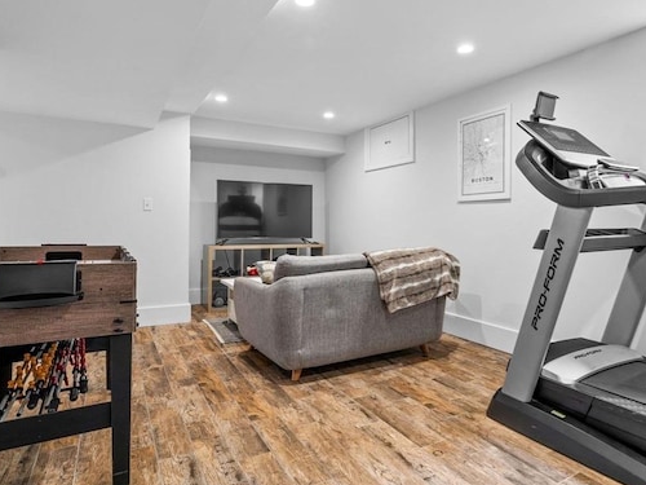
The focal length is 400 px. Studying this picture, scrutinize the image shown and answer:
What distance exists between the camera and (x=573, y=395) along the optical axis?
6.34ft

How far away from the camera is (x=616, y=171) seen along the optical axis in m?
2.00

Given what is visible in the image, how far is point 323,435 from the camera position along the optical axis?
2042mm

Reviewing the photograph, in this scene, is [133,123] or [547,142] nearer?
[547,142]

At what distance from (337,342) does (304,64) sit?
2.16 meters

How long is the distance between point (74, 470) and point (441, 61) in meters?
3.32

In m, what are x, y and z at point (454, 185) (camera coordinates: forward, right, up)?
(3.84, 1.27, 0.55)

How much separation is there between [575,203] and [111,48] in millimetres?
2457

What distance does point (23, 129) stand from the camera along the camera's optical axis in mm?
3733

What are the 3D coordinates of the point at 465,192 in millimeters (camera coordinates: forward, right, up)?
(3692, 1336, 473)

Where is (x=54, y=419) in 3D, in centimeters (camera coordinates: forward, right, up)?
(151, -95, -63)

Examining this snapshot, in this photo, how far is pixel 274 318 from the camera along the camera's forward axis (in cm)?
264

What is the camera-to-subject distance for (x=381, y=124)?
15.9 feet

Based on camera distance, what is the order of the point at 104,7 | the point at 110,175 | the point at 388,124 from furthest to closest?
1. the point at 388,124
2. the point at 110,175
3. the point at 104,7

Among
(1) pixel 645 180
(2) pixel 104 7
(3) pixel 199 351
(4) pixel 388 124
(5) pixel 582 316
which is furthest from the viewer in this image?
(4) pixel 388 124

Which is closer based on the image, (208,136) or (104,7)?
(104,7)

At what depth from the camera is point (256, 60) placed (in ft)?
10.3

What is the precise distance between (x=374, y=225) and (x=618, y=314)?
118 inches

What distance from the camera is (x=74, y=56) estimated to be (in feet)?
7.34

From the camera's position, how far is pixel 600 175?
1.95 meters

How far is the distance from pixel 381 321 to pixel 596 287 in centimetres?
150

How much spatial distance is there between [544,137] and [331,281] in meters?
1.50

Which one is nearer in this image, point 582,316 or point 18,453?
point 18,453
